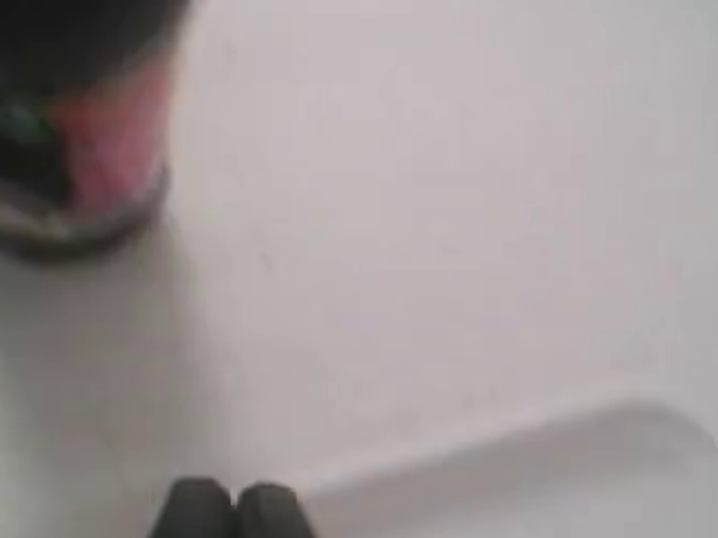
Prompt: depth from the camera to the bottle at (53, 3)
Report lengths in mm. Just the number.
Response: 182

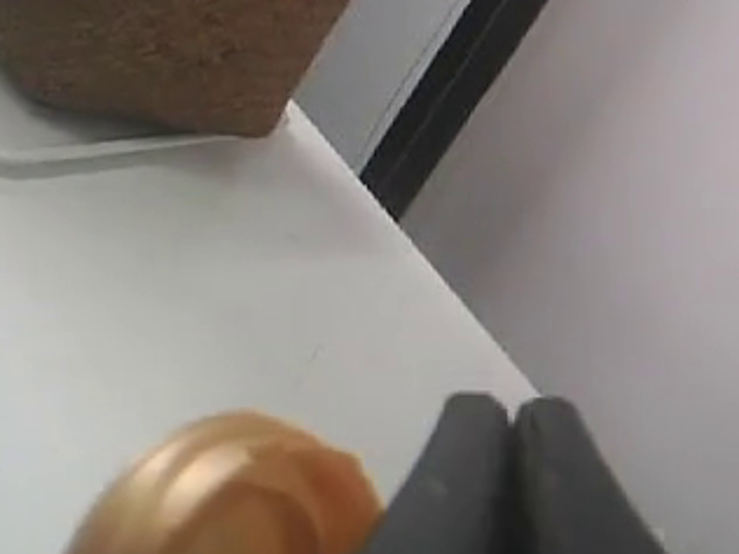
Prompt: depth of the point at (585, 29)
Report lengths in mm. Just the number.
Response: 1100

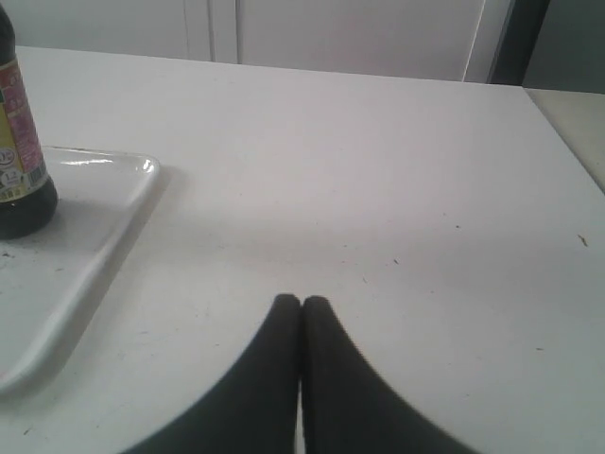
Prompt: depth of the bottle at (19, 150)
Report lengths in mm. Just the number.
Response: 324

